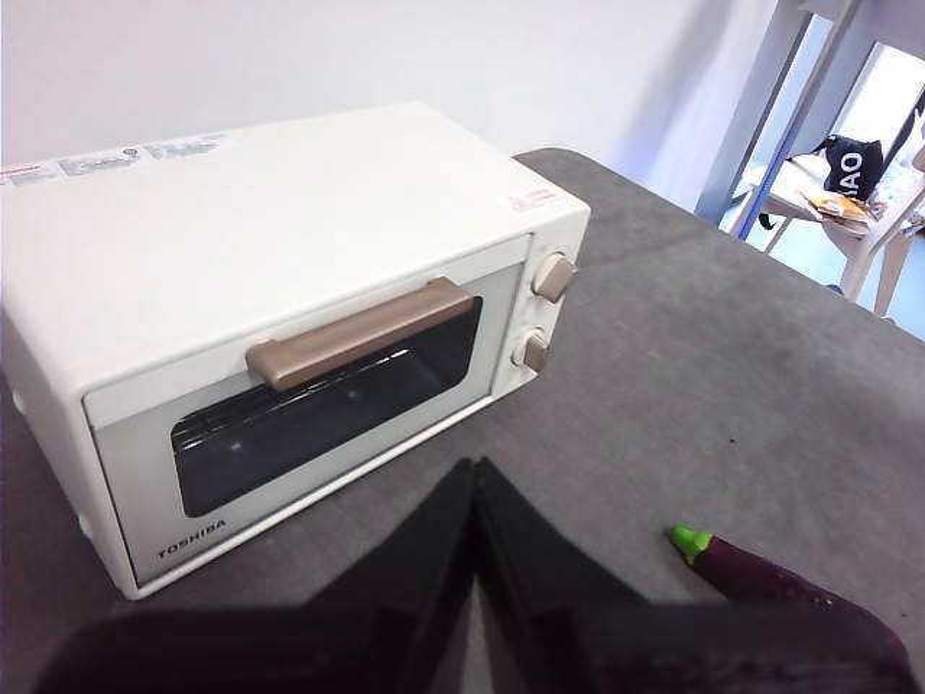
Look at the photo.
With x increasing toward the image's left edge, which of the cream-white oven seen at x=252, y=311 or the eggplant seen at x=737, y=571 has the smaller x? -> the eggplant
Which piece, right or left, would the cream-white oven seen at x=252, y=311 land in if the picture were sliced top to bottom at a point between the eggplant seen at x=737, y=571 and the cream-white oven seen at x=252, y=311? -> left
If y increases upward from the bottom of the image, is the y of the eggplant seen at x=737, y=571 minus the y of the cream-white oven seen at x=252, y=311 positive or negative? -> negative
